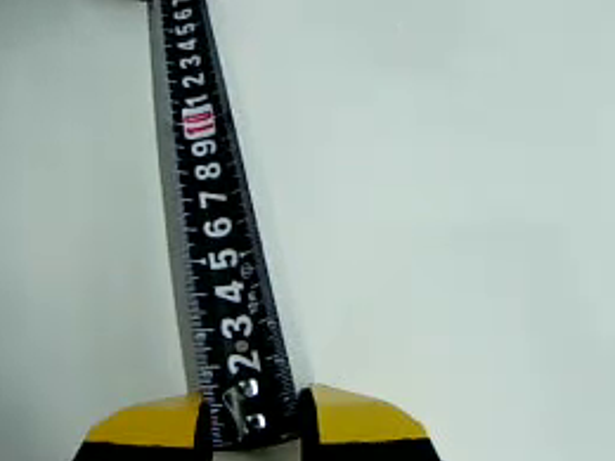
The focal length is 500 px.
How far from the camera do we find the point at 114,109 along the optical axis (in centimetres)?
17.4

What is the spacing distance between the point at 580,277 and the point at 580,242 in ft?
0.045

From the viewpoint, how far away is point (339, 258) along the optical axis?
154mm

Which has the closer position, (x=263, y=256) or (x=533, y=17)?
(x=263, y=256)

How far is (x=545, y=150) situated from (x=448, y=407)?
0.104m

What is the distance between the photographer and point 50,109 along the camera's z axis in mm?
172

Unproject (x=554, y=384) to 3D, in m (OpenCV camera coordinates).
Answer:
(0.078, 0.050, 0.139)

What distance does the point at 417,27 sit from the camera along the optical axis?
0.203 m

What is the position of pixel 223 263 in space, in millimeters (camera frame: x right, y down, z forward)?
(-23, 10, 140)

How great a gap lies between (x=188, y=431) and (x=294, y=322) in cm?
6.1

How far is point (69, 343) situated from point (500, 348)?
12.8 centimetres

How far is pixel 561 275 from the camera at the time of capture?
15.5 cm

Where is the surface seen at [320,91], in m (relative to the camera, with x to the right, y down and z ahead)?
(0.005, -0.052, 0.183)

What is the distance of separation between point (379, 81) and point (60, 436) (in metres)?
0.165

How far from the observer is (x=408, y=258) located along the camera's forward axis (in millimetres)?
155

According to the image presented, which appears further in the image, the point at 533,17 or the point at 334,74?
the point at 533,17

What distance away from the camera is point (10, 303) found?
0.452 feet

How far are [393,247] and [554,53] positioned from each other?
0.132 m

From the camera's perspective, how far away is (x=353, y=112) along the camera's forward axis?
179 mm

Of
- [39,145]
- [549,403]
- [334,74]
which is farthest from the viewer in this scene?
[334,74]

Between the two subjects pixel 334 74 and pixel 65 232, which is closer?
pixel 65 232

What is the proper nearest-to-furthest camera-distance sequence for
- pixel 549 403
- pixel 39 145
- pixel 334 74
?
pixel 549 403 → pixel 39 145 → pixel 334 74

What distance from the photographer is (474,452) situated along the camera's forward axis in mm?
130
